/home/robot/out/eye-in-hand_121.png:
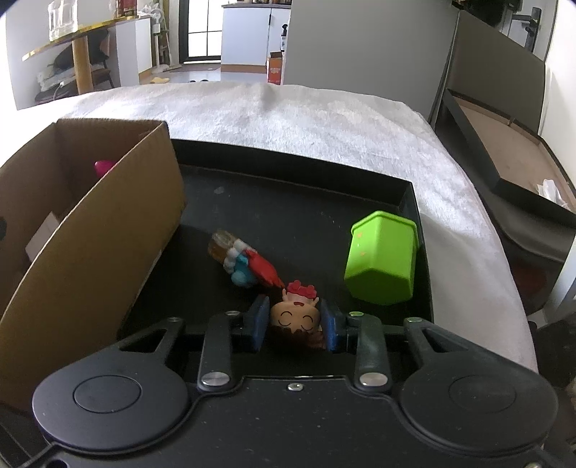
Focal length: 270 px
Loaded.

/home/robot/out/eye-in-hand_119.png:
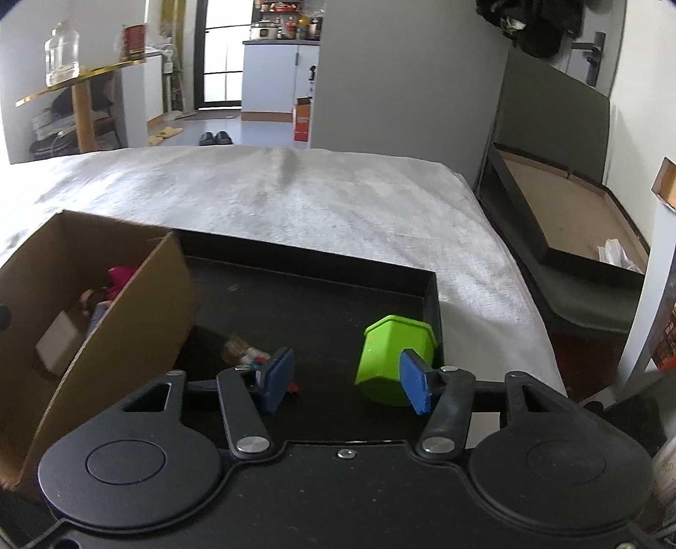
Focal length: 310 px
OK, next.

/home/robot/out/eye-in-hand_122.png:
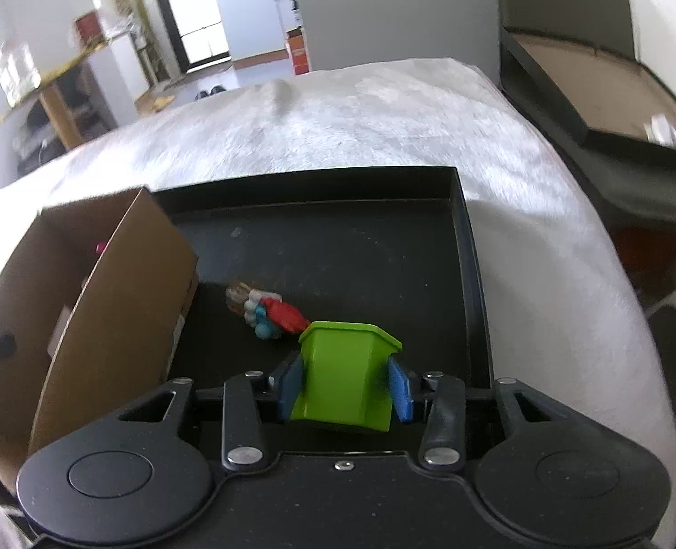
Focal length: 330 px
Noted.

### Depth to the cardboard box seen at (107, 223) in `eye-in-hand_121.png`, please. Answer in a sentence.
The distance from the camera to the cardboard box seen at (107, 223) in `eye-in-hand_121.png` is 12.1 cm.

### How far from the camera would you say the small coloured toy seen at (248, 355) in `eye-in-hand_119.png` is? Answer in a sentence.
From the lens, the small coloured toy seen at (248, 355) in `eye-in-hand_119.png` is about 21.2 cm away.

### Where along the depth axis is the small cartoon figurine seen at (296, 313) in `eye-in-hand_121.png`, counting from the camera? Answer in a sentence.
The scene depth at the small cartoon figurine seen at (296, 313) in `eye-in-hand_121.png` is 12.6 cm.

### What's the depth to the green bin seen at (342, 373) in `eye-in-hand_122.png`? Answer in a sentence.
The scene depth at the green bin seen at (342, 373) in `eye-in-hand_122.png` is 12.5 cm.

